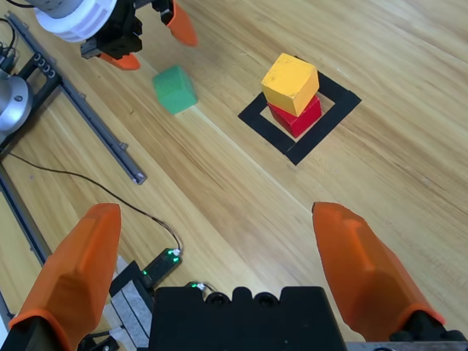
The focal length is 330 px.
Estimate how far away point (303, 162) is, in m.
0.381
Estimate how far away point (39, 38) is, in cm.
62.9
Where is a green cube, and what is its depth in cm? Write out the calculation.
Location: (174, 90)
Opposite edges: (165, 71), (183, 108)
Apparent size = √((183 − 165)² + (108 − 71)²) = 41 px
True size ≈ 5.3 cm
Depth = focal length × true size ÷ apparent size = 330 × 5.3 ÷ 41 = 42.7 cm
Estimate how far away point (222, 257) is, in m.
0.394
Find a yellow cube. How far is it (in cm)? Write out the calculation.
Location: (290, 84)
Opposite edges: (267, 72), (314, 95)
Apparent size = √((314 − 267)² + (95 − 72)²) = 52 px
True size ≈ 5.4 cm
Depth = focal length × true size ÷ apparent size = 330 × 5.4 ÷ 52 = 34.3 cm
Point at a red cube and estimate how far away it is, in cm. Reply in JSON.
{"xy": [298, 125], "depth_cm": 37.0}
